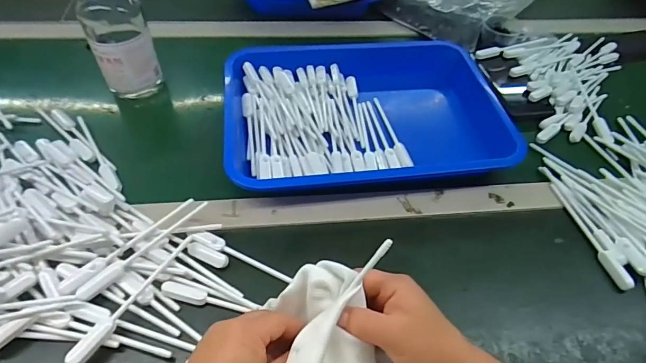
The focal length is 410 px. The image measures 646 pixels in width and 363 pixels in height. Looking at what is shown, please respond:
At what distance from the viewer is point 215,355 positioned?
277 mm

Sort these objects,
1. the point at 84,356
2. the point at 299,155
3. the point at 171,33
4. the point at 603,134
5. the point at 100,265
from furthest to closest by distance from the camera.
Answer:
the point at 171,33, the point at 603,134, the point at 299,155, the point at 100,265, the point at 84,356

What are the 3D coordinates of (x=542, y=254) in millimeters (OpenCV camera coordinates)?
(244, 81, 443)

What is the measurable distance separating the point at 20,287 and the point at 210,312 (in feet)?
0.56

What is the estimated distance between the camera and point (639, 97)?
63.3 cm

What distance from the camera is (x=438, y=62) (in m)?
0.63

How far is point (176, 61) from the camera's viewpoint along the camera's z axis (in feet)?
2.27

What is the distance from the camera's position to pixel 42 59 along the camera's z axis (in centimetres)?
69.4

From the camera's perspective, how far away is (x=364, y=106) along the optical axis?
0.59 m

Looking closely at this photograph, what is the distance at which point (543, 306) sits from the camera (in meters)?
0.41

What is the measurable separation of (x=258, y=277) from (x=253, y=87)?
0.28 m

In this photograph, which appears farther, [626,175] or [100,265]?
[626,175]

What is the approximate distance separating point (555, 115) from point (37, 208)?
0.68 meters

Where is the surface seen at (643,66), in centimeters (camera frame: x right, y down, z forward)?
(55.3, -19.7, 68.8)

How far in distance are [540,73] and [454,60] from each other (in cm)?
15.7

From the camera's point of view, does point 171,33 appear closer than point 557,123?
No

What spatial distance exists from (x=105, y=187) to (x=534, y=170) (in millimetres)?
529

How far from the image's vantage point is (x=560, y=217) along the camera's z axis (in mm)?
471

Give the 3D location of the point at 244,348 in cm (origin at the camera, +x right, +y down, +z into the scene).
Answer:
(-5.4, 11.7, 28.3)

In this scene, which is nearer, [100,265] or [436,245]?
[100,265]

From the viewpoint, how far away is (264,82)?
0.58 meters

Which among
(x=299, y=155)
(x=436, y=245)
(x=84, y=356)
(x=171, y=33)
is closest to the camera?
(x=84, y=356)

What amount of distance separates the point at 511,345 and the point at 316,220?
0.758 ft
